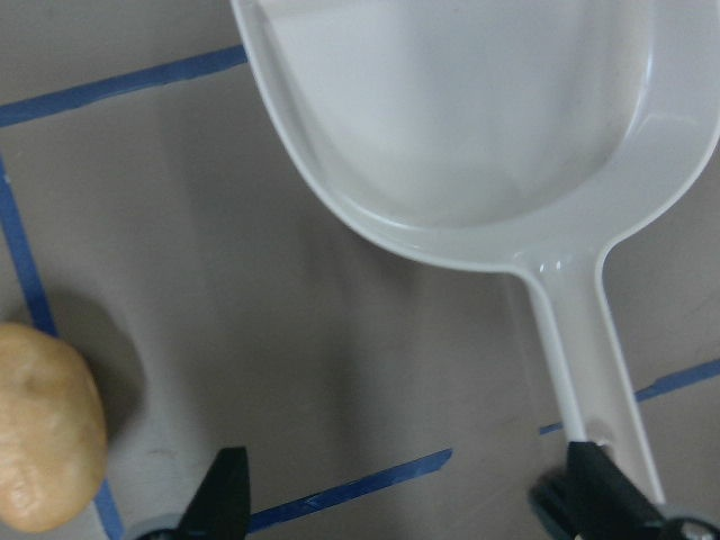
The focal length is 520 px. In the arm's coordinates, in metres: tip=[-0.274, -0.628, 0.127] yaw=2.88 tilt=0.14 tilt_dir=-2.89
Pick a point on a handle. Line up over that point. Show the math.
Handle: pixel (588, 371)
Spot straight below the gripper: (360, 367)
Offset right in the picture: about 0.093 m
Offset up in the picture: about 0.009 m
Picture right, in the arm's axes = (cos(yaw), sin(yaw)) = (cos(2.88), sin(2.88)) = (-0.966, 0.259)
Picture up, in the arm's axes = (-sin(yaw), cos(yaw)) = (-0.259, -0.966)
Move = offset right * picture right + offset up * picture up = 0.093 * (-0.966, 0.259) + 0.009 * (-0.259, -0.966) = (-0.092, 0.015) m
Goal = tip + move = (-0.274, -0.628) + (-0.092, 0.015) = (-0.366, -0.613) m
Distance to move = sqrt((-0.092)^2 + 0.015^2) = 0.093 m
Lined up to begin with (within 0.02 m)? 0.093 >= 0.02, so no
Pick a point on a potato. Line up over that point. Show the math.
Potato: pixel (53, 439)
Spot straight below the gripper: (360, 367)
Offset right in the picture: about -0.136 m
Offset up in the picture: about -0.013 m
Picture right, in the arm's axes = (cos(yaw), sin(yaw)) = (cos(2.88), sin(2.88)) = (-0.966, 0.259)
Picture up, in the arm's axes = (-sin(yaw), cos(yaw)) = (-0.259, -0.966)
Move = offset right * picture right + offset up * picture up = -0.136 * (-0.966, 0.259) + (-0.013) * (-0.259, -0.966) = (0.135, -0.023) m
Goal = tip + move = (-0.274, -0.628) + (0.135, -0.023) = (-0.139, -0.651) m
Distance to move = sqrt(0.135^2 + (-0.023)^2) = 0.137 m
Lined up to begin with (within 0.02 m)? 0.137 >= 0.02, so no
